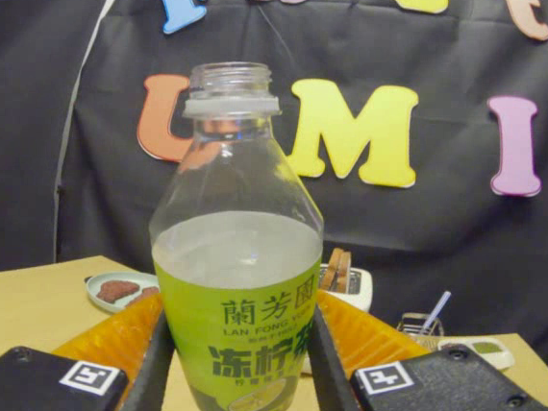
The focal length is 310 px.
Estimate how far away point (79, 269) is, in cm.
69.0
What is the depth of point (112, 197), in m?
0.877
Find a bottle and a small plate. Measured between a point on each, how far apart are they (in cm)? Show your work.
Bottle: pixel (237, 226), depth ≈ 9.5 cm
Small plate: pixel (147, 280), depth ≈ 67.7 cm
Difference across the image ≈ 37.1 cm
Depth difference = 67.7 - 9.5 = 58.2 cm
Straight-line distance = sqrt(difference across the image^2 + depth difference^2) = sqrt(37.1^2 + 58.2^2) = 69.0 cm
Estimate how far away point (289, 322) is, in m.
0.099
